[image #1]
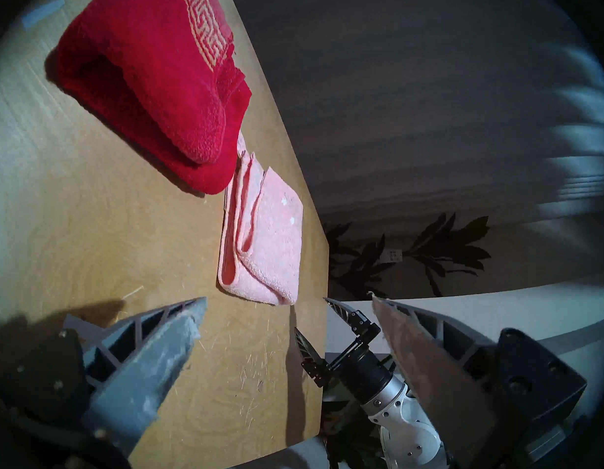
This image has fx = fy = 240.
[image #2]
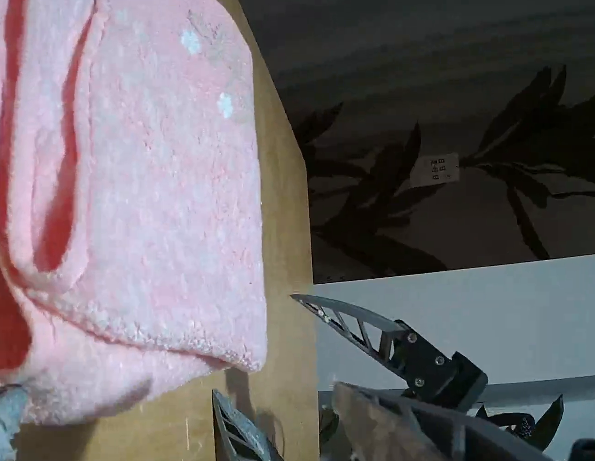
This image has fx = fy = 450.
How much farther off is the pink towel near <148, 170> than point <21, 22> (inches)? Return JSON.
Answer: {"value_in": 1.7}
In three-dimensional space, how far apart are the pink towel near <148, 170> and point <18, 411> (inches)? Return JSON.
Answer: {"value_in": 3.8}
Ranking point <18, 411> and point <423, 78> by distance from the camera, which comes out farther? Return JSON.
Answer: {"value": "point <423, 78>"}
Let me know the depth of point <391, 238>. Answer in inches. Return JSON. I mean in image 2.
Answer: {"value_in": 51.8}
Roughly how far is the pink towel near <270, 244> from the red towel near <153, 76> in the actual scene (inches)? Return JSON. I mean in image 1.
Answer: {"value_in": 9.3}
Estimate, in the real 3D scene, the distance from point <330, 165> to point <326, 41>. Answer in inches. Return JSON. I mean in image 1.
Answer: {"value_in": 22.0}
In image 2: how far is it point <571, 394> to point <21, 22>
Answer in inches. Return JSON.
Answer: {"value_in": 55.3}
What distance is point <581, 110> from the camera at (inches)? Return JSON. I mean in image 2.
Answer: {"value_in": 45.6}
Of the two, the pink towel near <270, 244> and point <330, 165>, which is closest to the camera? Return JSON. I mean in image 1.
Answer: {"value": "pink towel near <270, 244>"}
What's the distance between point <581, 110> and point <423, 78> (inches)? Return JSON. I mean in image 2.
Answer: {"value_in": 16.1}
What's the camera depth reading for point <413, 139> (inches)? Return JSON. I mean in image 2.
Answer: {"value_in": 47.7}
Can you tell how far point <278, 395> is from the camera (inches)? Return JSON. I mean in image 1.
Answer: {"value_in": 14.6}
